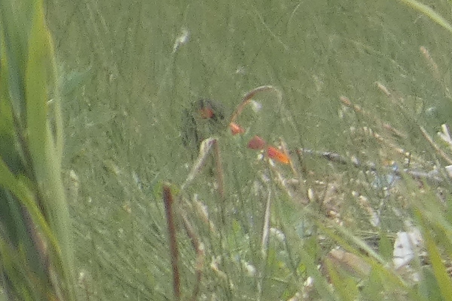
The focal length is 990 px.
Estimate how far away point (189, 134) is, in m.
2.206
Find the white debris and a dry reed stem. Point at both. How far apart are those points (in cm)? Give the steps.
White debris: at (406, 247), depth ≈ 160.5 cm
Dry reed stem: at (250, 97), depth ≈ 155.7 cm
Offset across the image ≈ 35.1 cm
Depth offset = 160.5 − 155.7 = 4.8 cm
Distance = √(offset across the image² + depth offset²) = √(35.1² + 4.8²) = 35.4 cm
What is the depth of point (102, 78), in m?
2.208
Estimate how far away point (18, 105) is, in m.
1.143
